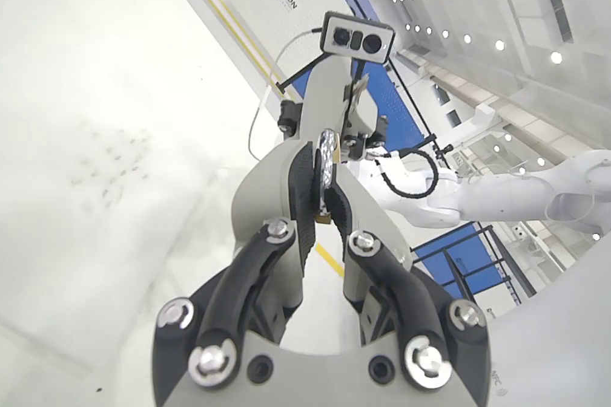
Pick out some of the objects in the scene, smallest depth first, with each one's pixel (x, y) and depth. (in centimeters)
blue mesh panel: [470, 254], 319.3 cm
blue mesh panel: [402, 132], 332.4 cm

